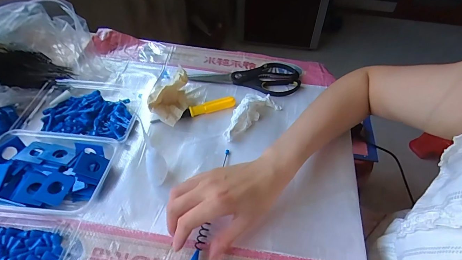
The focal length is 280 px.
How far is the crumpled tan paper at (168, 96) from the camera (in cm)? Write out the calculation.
Edge pixels: (149, 111), (187, 73)
True size parallel to the image plane: about 9.0 cm
Size in the image = sqrt((187 - 149)^2 + (111 - 73)^2) = 54 px
Distance from the camera = focal length * true size / size in the image = 280 * 9.0 / 54 = 46.7 cm
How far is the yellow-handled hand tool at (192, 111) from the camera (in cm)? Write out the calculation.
Edge pixels: (150, 122), (235, 100)
True size parallel to the image plane: about 15.0 cm
Size in the image = sqrt((235 - 150)^2 + (122 - 100)^2) = 88 px
Distance from the camera = focal length * true size / size in the image = 280 * 15.0 / 88 = 47.7 cm
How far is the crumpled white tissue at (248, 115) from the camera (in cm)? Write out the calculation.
Edge pixels: (222, 135), (274, 102)
True size parallel to the image plane: about 10.3 cm
Size in the image = sqrt((274 - 222)^2 + (135 - 102)^2) = 62 px
Distance from the camera = focal length * true size / size in the image = 280 * 10.3 / 62 = 46.5 cm
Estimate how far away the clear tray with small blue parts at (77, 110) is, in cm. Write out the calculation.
Edge pixels: (32, 110), (142, 123)
True size parallel to the image plane: about 18.3 cm
Size in the image = sqrt((142 - 32)^2 + (123 - 110)^2) = 111 px
Distance from the camera = focal length * true size / size in the image = 280 * 18.3 / 111 = 46.2 cm
